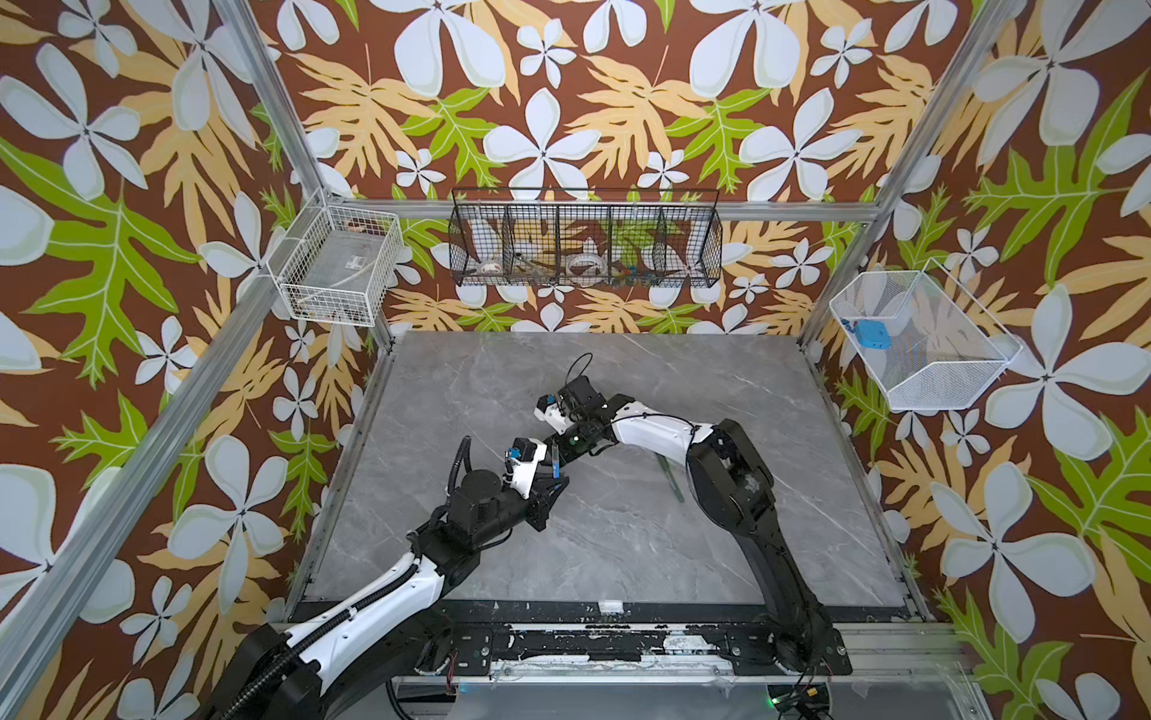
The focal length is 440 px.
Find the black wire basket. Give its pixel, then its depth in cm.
(618, 239), 99.5 cm
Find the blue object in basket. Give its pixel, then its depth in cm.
(871, 332), 87.5 cm
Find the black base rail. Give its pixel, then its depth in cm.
(489, 638), 76.4 cm
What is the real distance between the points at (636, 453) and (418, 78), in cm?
84.4
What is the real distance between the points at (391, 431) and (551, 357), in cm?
44.2
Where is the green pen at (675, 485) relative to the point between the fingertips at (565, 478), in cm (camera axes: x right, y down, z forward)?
23.4, 5.0, 15.8
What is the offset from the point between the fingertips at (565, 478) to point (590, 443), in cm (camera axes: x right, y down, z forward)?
4.8, -5.4, 7.3
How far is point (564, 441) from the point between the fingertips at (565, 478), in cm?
11.8
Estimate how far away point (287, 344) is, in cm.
85.2
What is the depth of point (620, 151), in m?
0.87
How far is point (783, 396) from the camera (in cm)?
110.9
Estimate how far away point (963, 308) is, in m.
0.75
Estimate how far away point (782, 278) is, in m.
1.11
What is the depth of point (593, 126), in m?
0.84
